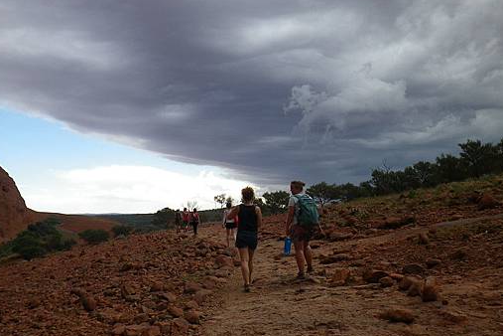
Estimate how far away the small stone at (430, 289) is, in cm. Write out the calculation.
Edge pixels: (429, 278), (429, 302)
Actual size ≈ 31.2 cm
Apparent size = 302 - 278 = 24 px
Focal length ≈ 410 px
Distance = focal length × actual size / apparent size = 410 × 31.2 / 24 = 533.0 cm
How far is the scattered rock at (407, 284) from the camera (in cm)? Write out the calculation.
Edge pixels: (398, 284), (417, 284)
Actual size ≈ 30.2 cm
Apparent size = 417 - 398 = 19 px
Distance = focal length × actual size / apparent size = 410 × 30.2 / 19 = 651.7 cm
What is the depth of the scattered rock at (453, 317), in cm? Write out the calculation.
Edge pixels: (440, 314), (467, 319)
Actual size ≈ 31.7 cm
Apparent size = √((467 - 440)² + (319 - 314)²) = 27 px
Distance = focal length × actual size / apparent size = 410 × 31.7 / 27 = 481.4 cm
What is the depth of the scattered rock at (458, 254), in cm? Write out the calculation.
Edge pixels: (450, 255), (467, 255)
Actual size ≈ 31.5 cm
Apparent size = 467 - 450 = 17 px
Distance = focal length × actual size / apparent size = 410 × 31.5 / 17 = 759.7 cm
